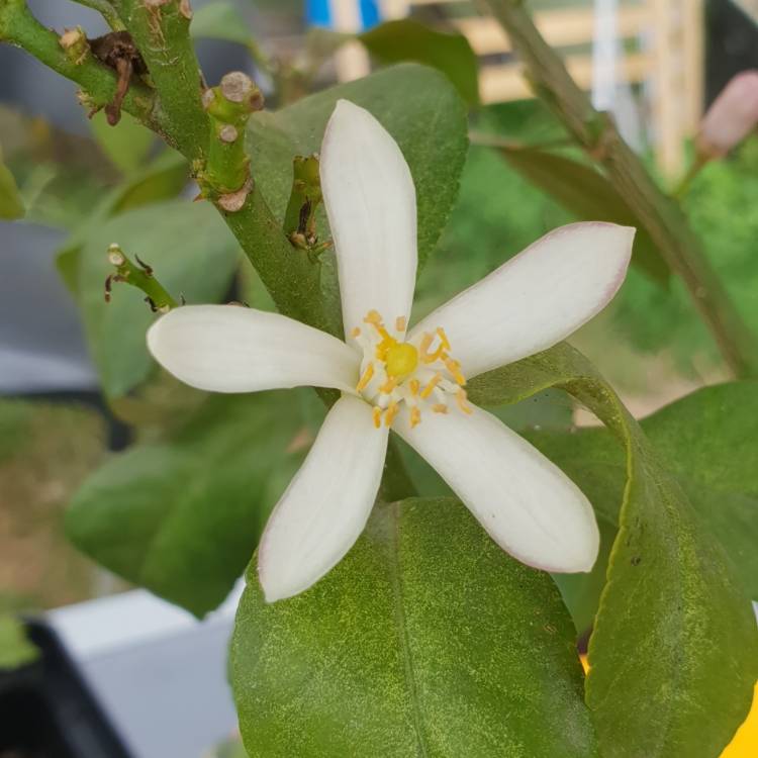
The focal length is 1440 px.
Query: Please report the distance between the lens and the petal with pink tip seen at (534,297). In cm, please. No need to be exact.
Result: 13 cm.
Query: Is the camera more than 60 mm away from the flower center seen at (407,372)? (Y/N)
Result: Y.
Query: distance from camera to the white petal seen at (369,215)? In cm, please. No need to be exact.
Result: 13 cm.
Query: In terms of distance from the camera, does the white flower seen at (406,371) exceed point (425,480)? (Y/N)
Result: N.
